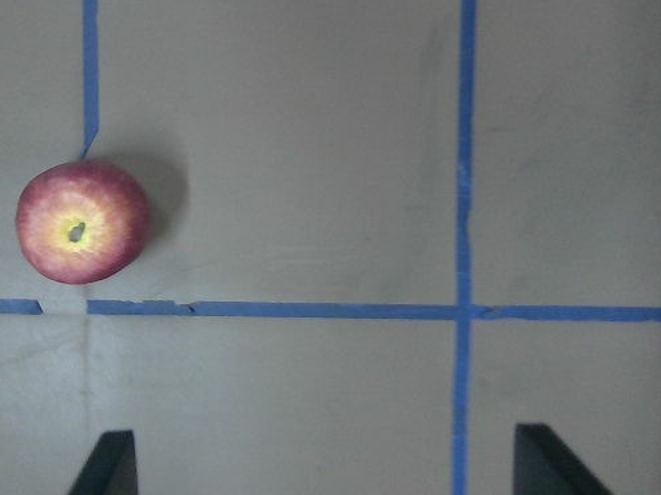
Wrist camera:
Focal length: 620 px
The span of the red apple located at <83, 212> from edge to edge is 75 mm.
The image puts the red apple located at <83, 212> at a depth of 357 mm.
